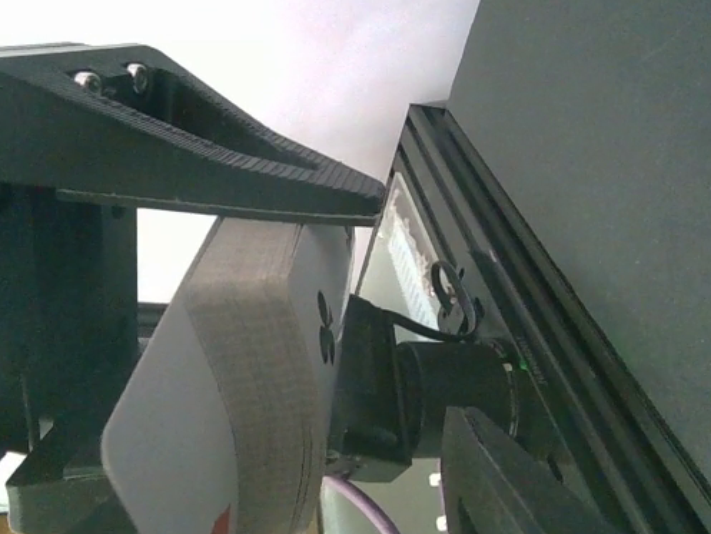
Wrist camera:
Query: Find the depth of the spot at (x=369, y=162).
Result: I'd estimate 57.8cm.
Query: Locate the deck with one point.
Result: (x=269, y=384)
